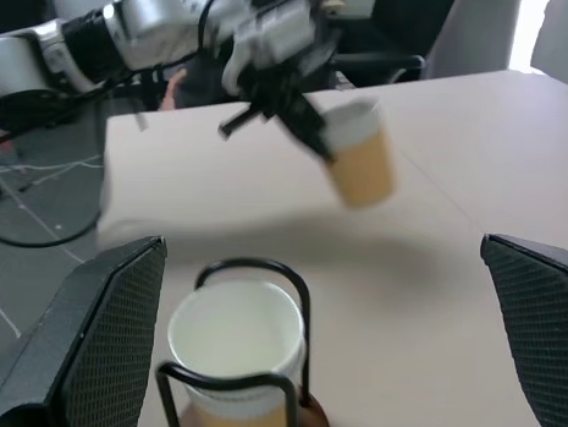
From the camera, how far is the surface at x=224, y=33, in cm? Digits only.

39.2

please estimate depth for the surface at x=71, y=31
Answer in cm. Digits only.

40.6

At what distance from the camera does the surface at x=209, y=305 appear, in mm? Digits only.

267

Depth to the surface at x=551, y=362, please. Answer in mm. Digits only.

82

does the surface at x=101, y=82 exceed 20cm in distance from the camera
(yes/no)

Yes

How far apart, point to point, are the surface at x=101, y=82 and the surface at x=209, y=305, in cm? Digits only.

26.6

